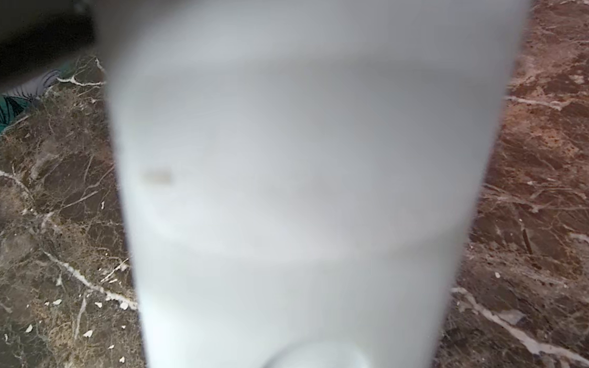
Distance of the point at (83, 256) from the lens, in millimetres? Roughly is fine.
340 millimeters
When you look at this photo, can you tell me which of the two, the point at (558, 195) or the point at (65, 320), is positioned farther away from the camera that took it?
The point at (65, 320)
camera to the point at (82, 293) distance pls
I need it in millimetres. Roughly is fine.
319 millimeters
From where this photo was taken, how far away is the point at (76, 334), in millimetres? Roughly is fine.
298 millimeters
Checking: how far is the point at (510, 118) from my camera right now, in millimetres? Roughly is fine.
289 millimeters
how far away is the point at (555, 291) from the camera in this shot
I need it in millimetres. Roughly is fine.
221 millimeters
